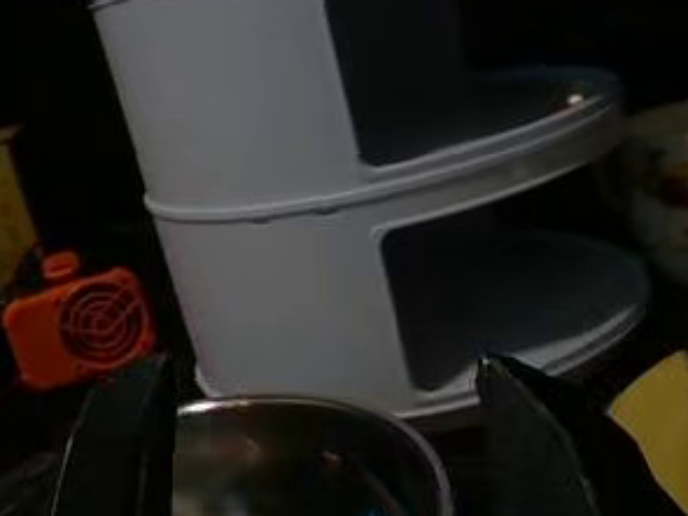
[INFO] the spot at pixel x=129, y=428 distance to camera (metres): 0.09
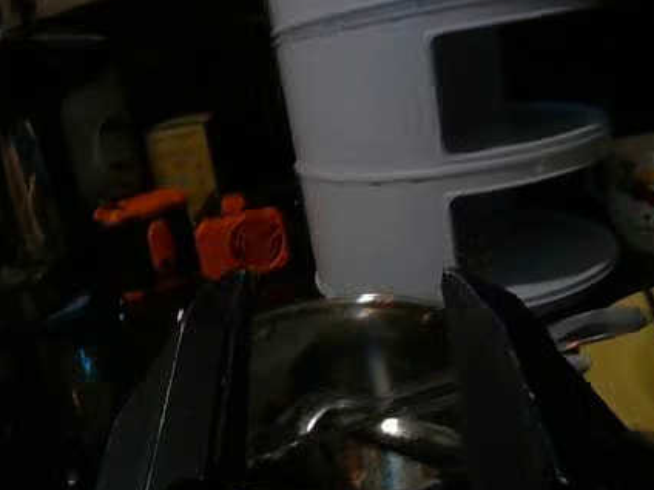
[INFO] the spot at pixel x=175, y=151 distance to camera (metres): 0.66
